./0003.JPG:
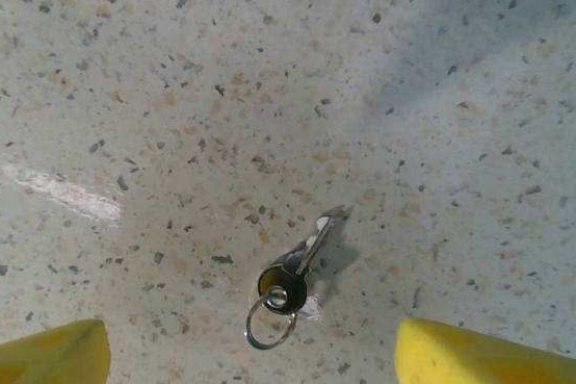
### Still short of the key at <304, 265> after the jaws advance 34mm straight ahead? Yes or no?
no

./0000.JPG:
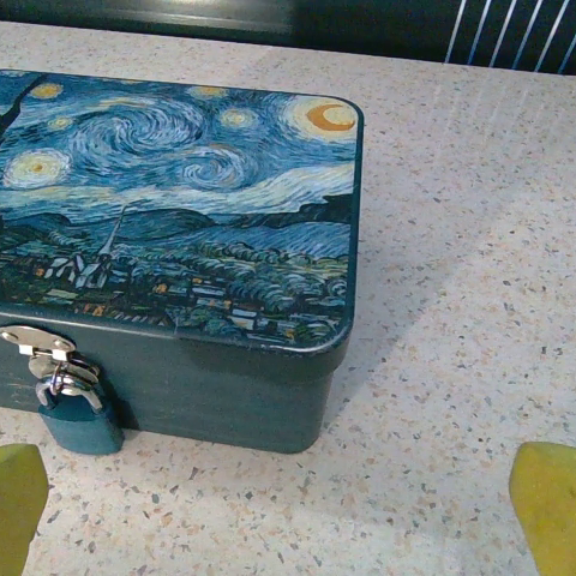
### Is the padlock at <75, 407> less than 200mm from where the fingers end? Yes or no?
yes

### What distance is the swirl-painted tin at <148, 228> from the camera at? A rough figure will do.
The depth is 145mm.

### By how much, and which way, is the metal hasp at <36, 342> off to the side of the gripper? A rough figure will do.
Probably 67mm to the left.

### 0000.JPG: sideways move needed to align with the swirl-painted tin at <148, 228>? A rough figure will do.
39mm to the left.

